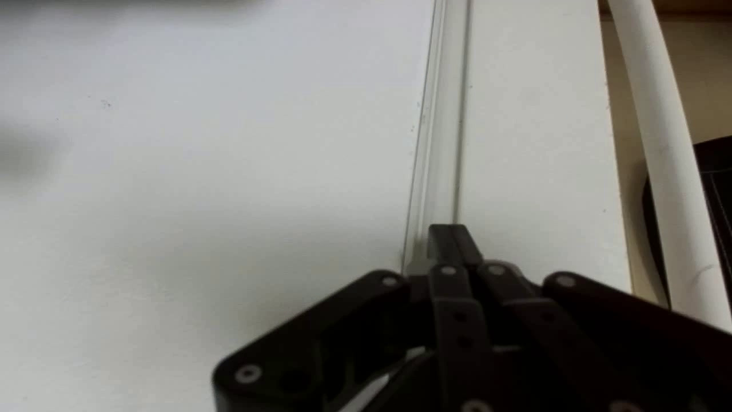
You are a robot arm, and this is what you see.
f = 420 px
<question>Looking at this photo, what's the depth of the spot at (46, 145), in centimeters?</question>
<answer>Around 22.2cm.</answer>
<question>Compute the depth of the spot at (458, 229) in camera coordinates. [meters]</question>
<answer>Roughly 0.163m.</answer>
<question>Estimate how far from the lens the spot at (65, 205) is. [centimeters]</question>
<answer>It's roughly 20.7cm from the lens.</answer>
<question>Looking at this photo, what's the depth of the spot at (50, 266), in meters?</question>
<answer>Close to 0.194m.</answer>
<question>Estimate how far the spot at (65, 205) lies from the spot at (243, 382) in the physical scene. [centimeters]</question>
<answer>18.0cm</answer>
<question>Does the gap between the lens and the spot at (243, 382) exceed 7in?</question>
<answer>no</answer>
